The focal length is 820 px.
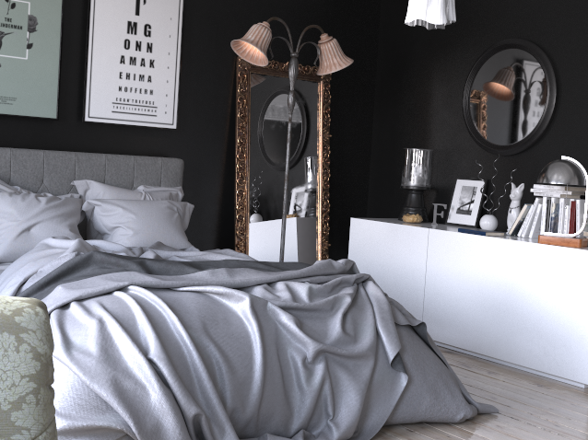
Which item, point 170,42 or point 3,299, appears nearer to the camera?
point 3,299

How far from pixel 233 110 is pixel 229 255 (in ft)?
5.98

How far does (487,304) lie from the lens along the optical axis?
19.0 feet

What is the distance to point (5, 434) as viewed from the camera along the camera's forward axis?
1.76 metres

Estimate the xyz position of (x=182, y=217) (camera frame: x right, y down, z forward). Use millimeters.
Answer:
(-815, -18, 6004)

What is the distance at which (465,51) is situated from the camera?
22.4 ft

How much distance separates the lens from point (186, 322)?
144 inches

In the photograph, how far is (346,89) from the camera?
7510mm

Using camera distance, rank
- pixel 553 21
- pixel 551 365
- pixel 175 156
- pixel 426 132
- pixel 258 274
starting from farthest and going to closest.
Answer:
pixel 426 132
pixel 175 156
pixel 553 21
pixel 551 365
pixel 258 274

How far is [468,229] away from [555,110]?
113cm

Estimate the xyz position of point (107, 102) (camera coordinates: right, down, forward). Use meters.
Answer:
(-1.40, -0.88, 6.10)

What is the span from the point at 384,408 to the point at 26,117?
10.9 feet

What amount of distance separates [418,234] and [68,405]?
3.67m

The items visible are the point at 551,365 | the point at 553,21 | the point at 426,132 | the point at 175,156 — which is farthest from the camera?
the point at 426,132

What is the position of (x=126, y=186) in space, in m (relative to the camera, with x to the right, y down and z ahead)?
(-1.25, -0.25, 6.13)

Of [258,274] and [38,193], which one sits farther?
[38,193]

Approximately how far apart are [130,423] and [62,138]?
328 cm

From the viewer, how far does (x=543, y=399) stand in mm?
4887

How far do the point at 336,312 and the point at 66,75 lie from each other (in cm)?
303

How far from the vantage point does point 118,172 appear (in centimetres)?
608

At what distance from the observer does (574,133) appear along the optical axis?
5968 mm

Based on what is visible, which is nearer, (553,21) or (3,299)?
(3,299)

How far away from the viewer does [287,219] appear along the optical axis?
7074mm
